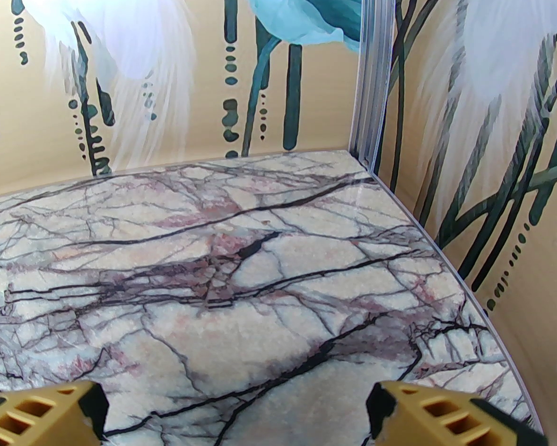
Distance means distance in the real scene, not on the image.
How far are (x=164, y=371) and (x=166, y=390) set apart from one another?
0.58 inches

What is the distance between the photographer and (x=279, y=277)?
0.259 meters

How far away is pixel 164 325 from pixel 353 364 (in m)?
0.138

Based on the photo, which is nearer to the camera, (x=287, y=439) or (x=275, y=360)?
(x=287, y=439)

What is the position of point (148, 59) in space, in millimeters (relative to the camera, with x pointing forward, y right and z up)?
(338, -158, 208)

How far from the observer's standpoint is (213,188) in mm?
358

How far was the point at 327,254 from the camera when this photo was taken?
28.2 centimetres

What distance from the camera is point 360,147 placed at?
48.3cm

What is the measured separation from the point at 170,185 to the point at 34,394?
325mm

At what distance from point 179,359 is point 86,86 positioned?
1.158 ft

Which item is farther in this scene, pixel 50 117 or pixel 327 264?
pixel 50 117

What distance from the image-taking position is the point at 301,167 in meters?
0.405

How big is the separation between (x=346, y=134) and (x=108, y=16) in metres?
0.389

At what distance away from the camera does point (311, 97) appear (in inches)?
17.08

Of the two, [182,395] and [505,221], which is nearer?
[182,395]

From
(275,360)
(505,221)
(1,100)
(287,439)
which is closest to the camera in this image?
(287,439)

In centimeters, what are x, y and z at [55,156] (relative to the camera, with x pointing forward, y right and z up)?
(36.5, -31.7, 9.7)

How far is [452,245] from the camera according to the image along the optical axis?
13.34 inches

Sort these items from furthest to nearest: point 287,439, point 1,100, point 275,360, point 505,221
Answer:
point 1,100
point 505,221
point 275,360
point 287,439

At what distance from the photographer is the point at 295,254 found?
28.1 centimetres

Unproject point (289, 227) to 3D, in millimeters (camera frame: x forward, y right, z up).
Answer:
(310, 11, -4)

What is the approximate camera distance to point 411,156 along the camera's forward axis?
39.9 centimetres

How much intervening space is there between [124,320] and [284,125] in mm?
346
